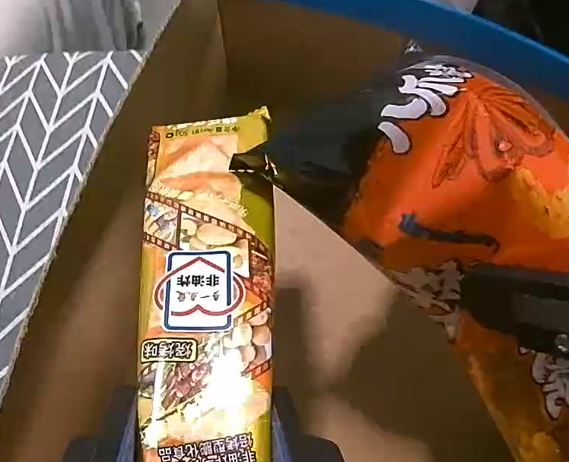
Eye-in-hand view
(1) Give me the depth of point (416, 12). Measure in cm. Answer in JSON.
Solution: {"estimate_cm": 18.7}
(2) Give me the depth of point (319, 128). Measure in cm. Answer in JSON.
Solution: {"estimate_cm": 11.6}
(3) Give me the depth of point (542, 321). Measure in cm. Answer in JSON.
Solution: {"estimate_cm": 9.3}
